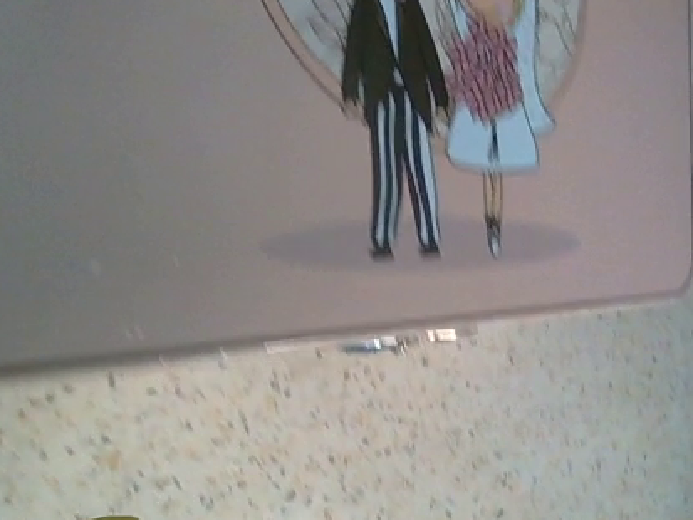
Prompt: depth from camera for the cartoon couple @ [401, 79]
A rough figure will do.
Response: 6 in

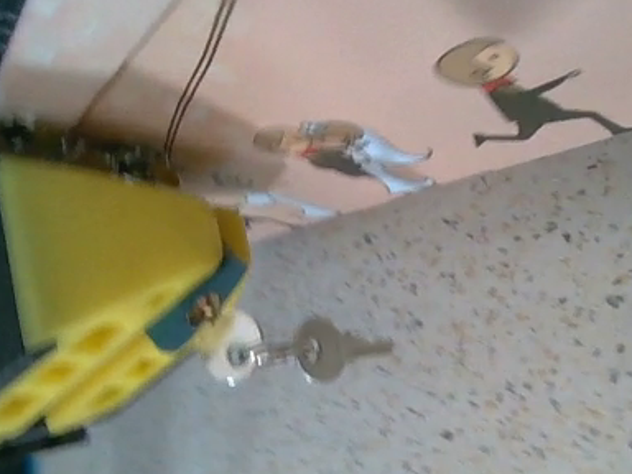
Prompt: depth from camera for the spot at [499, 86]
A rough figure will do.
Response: 4 in

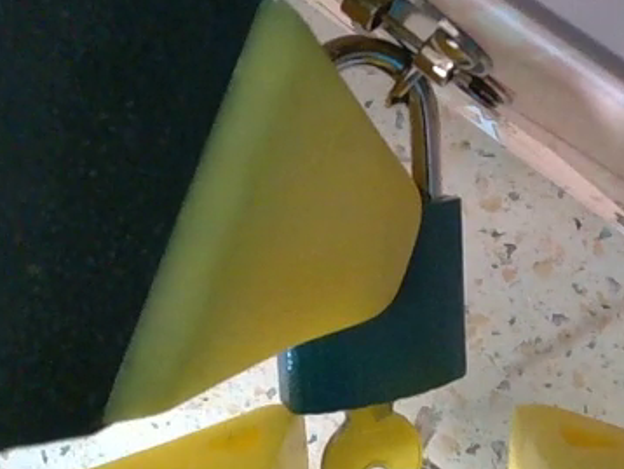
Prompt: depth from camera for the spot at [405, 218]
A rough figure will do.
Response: 3 in

